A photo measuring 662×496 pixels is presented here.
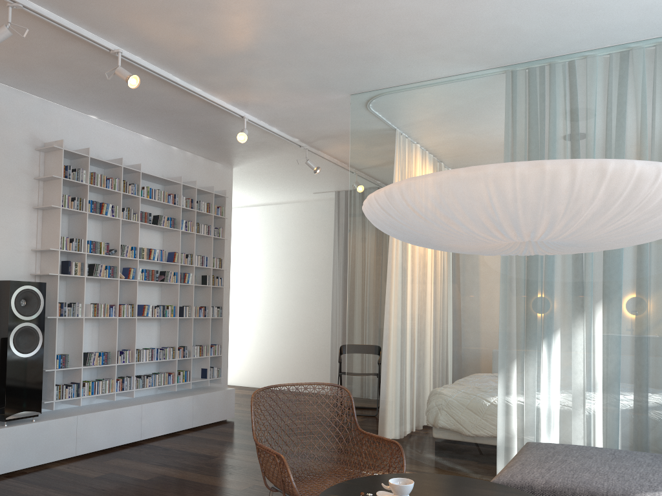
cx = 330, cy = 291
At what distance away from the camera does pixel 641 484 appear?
2433 millimetres

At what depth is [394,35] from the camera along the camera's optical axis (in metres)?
3.37

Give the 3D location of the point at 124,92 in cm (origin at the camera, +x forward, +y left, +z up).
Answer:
(434, 157, 151)

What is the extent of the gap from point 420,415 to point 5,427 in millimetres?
2819

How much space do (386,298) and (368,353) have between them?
0.42 metres

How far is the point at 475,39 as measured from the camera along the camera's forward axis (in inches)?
134

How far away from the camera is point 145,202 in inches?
209

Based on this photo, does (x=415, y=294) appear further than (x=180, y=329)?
No

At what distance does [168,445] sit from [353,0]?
3.68 m

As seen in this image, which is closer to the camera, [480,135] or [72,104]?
[480,135]

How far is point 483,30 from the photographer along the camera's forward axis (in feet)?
10.8

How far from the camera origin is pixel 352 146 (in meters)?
4.27

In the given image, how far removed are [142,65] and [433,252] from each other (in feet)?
7.56

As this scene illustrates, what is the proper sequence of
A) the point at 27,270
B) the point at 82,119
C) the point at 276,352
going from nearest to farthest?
the point at 27,270
the point at 82,119
the point at 276,352

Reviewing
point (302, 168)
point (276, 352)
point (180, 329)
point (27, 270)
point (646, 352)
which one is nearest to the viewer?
point (646, 352)

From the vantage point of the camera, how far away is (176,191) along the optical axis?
556cm

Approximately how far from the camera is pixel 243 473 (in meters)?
4.03

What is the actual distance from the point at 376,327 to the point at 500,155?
1.44 metres

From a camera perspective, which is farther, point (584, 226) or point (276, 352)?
point (276, 352)

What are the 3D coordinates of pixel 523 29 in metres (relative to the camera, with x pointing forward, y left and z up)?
(3.27, -1.10, 1.50)

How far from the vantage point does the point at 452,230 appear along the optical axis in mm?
2227

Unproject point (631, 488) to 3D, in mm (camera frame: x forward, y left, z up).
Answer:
(2391, -1259, -827)

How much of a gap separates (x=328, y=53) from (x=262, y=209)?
5177mm
